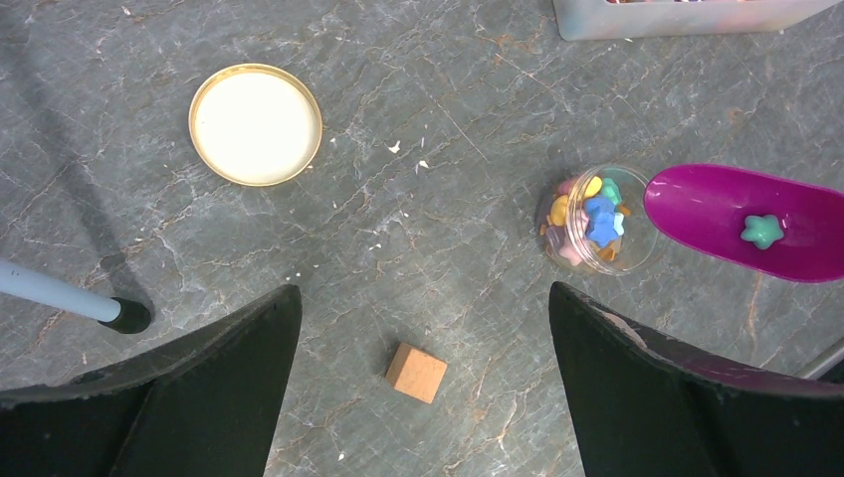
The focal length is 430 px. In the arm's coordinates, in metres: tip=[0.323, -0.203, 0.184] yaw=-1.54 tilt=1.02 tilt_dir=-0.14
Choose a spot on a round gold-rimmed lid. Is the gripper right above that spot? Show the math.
Round gold-rimmed lid: at (300, 161)
Going straight down, the gripper lands at: (363, 292)
Gap right in the picture ~ -0.047 m
Gap up in the picture ~ 0.093 m
Picture right, in the arm's axes = (cos(yaw), sin(yaw)) = (cos(-1.54), sin(-1.54)) = (0.031, -1.000)
Picture up, in the arm's axes = (-sin(yaw), cos(yaw)) = (1.000, 0.031)
Move = gap right * picture right + gap up * picture up = -0.047 * (0.031, -1.000) + 0.093 * (1.000, 0.031) = (0.092, 0.050) m
New position = tip + move = (0.323, -0.203) + (0.092, 0.050) = (0.415, -0.153) m
Length of the move = sqrt(0.092**2 + 0.050**2) = 0.105 m
Lined up (within 0.02 m)? 0.105 >= 0.02, so no
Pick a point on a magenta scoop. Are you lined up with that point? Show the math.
Magenta scoop: at (702, 198)
Going straight down, the gripper lands at: (363, 292)
Gap right in the picture ~ 0.217 m
Gap up in the picture ~ 0.060 m
Picture right, in the arm's axes = (cos(yaw), sin(yaw)) = (cos(-1.54), sin(-1.54)) = (0.031, -1.000)
Picture up, in the arm's axes = (-sin(yaw), cos(yaw)) = (1.000, 0.031)
Move = gap right * picture right + gap up * picture up = 0.217 * (0.031, -1.000) + 0.060 * (1.000, 0.031) = (0.067, -0.215) m
New position = tip + move = (0.323, -0.203) + (0.067, -0.215) = (0.390, -0.418) m
Length of the move = sqrt(0.067**2 + (-0.215)**2) = 0.225 m
Lined up (within 0.02 m)? 0.225 >= 0.02, so no
